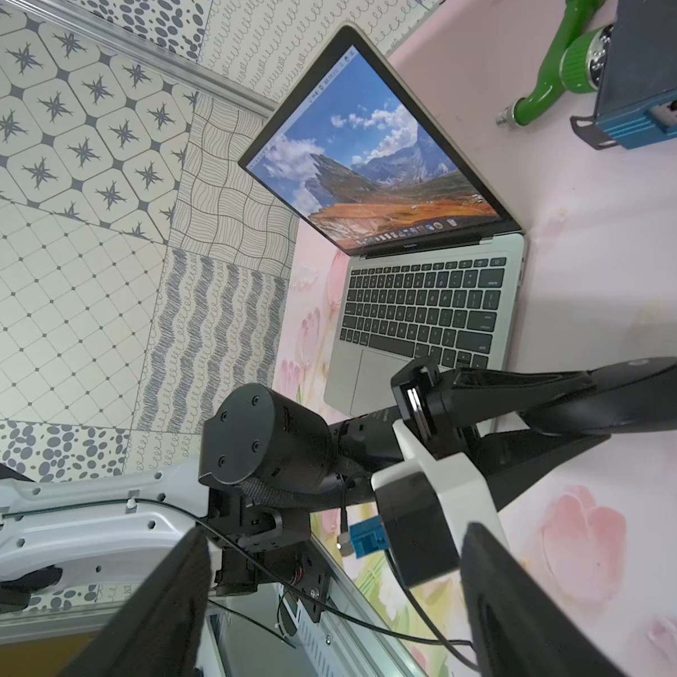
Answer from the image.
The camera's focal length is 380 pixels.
the laptop offset from gripper (L/R)	right: 0.7 in
vertical error from the tool axis to the laptop, wrist view	up: 2.6 in
end effector to the laptop axial	12.6 in
